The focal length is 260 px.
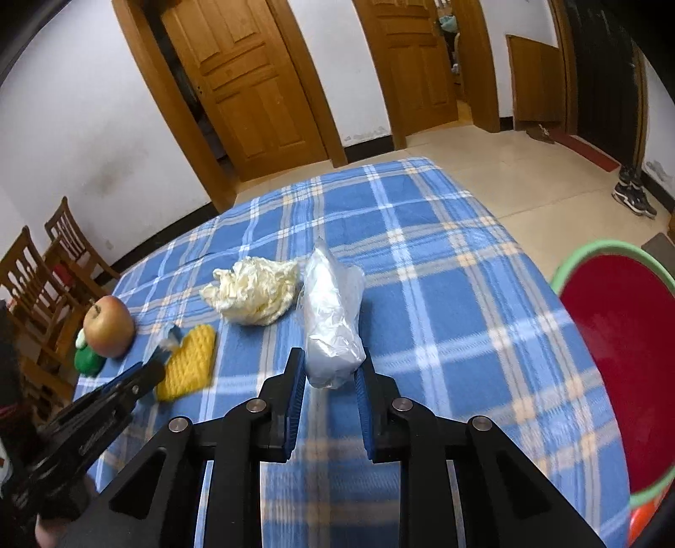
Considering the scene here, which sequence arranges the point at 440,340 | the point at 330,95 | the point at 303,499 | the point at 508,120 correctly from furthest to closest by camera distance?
the point at 508,120 > the point at 330,95 > the point at 440,340 > the point at 303,499

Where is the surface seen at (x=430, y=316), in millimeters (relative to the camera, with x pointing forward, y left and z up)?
(156, -62, -18)

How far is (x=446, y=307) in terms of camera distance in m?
0.156

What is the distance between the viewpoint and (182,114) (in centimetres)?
122.9

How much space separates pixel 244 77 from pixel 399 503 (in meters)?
2.107

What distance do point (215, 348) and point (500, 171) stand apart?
5.284 feet

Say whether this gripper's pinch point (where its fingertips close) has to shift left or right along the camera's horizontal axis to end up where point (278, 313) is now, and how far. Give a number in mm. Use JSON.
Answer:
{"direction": "left", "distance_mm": 39}

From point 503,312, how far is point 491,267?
0.038 meters

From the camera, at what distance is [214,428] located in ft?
0.219

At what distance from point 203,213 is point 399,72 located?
5.982 feet

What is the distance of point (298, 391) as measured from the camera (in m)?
0.092

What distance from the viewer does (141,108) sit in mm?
1019

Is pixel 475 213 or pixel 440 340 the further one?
pixel 475 213

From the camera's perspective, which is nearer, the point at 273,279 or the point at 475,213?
the point at 273,279

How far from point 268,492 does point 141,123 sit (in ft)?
6.413

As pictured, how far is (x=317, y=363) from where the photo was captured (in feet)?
0.348

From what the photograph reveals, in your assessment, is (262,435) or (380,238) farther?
(380,238)

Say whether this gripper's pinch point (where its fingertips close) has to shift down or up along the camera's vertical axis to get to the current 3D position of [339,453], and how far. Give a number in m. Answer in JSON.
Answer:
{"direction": "down", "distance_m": 0.051}

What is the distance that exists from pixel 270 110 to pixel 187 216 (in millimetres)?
994

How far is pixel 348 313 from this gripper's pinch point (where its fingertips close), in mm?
28

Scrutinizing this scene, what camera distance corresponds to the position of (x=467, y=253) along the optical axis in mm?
177

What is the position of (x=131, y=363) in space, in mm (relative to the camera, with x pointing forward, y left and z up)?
(209, 213, -80)

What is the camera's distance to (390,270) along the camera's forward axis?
19.0 cm

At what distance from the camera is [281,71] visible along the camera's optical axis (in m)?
1.270

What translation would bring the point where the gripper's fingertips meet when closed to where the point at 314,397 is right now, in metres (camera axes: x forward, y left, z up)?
(0.015, 0.011, -0.028)

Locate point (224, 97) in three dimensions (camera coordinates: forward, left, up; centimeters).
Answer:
(143.3, 80.1, 142.2)

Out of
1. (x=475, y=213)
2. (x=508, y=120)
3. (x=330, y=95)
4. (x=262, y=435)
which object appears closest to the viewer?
(x=262, y=435)
